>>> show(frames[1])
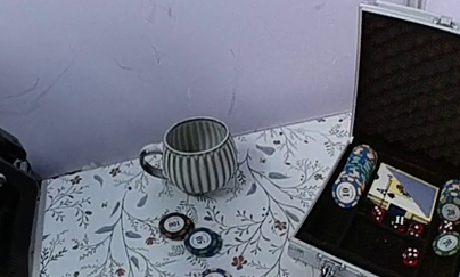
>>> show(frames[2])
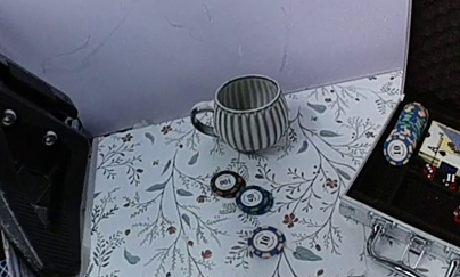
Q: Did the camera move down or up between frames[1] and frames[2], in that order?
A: down
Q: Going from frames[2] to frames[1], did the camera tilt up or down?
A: up
